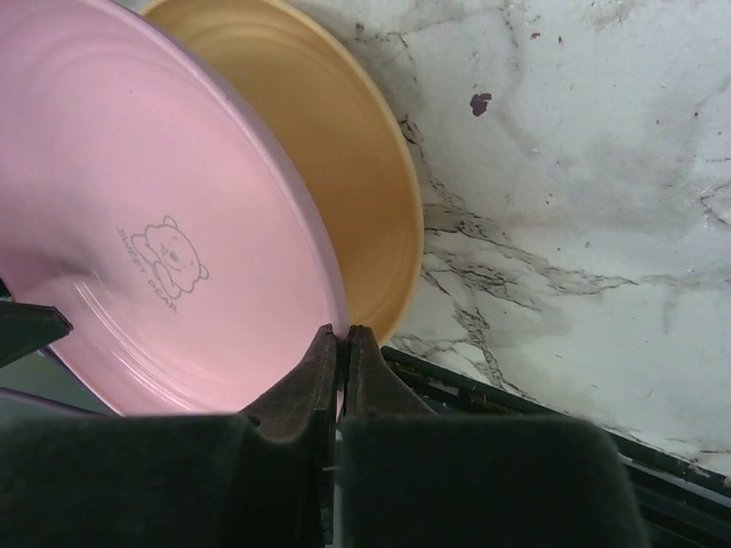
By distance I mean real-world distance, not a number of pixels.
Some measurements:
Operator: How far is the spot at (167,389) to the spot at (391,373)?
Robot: Looks like 17.5 cm.
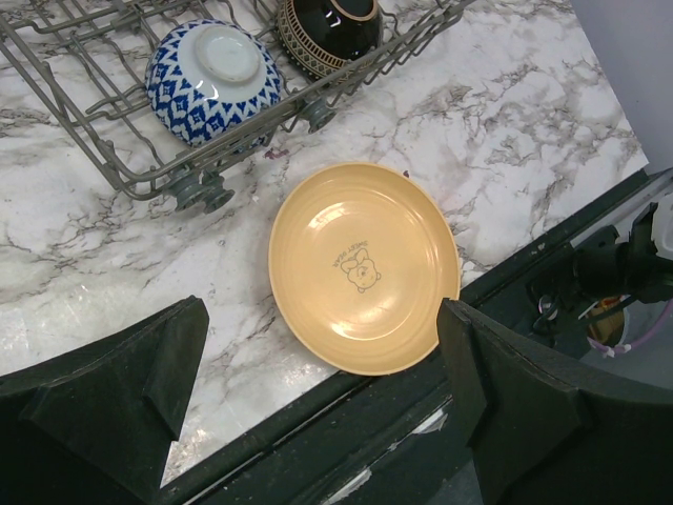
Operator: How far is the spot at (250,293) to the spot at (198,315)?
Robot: Looks like 21.6 cm.
